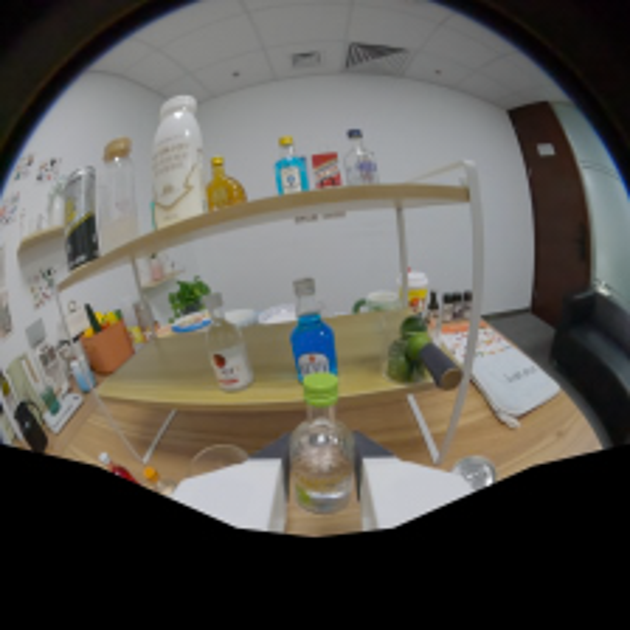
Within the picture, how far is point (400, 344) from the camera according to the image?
203 millimetres

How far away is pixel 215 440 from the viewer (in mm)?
360

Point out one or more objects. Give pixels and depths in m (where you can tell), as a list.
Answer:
- empty glass (217,459)
- tall white bottle (178,161): 0.152 m
- green cap (319,389): 0.098 m
- raised shelf (268,212): 0.155 m
- blue-labelled bottle (291,167): 0.243 m
- amber bottle (223,184): 0.259 m

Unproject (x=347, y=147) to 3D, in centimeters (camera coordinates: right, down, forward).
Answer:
(26.0, -136.8, 163.0)

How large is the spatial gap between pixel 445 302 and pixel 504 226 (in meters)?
2.129

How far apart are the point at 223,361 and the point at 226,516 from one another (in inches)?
6.99

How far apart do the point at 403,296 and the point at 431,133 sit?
2.165 meters

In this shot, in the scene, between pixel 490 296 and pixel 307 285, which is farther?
pixel 490 296

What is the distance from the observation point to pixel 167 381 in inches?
10.36

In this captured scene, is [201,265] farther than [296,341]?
Yes

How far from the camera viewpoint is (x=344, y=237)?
190.5cm

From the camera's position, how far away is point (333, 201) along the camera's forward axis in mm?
151

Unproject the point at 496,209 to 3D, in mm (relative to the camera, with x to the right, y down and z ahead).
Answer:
(1787, -1059, 1738)

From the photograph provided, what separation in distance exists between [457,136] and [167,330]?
261.8cm

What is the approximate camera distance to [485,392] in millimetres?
342

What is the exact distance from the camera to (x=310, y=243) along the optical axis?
1.925 metres

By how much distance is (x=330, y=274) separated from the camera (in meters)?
2.016

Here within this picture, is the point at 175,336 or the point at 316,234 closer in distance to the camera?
the point at 175,336
